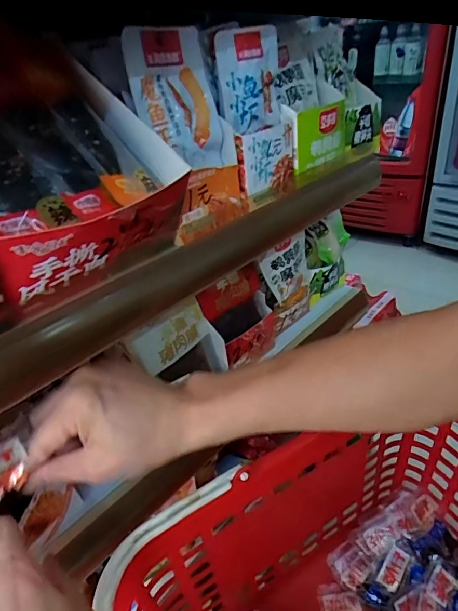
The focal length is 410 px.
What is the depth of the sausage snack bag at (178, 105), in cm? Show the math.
Edges: (156, 27), (192, 168)
Actual size ≈ 11.2 cm
Apparent size = sqrt((192 - 156)^2 + (168 - 27)^2) = 146 px
Depth = focal length * actual size / apparent size = 410 * 11.2 / 146 = 31.5 cm
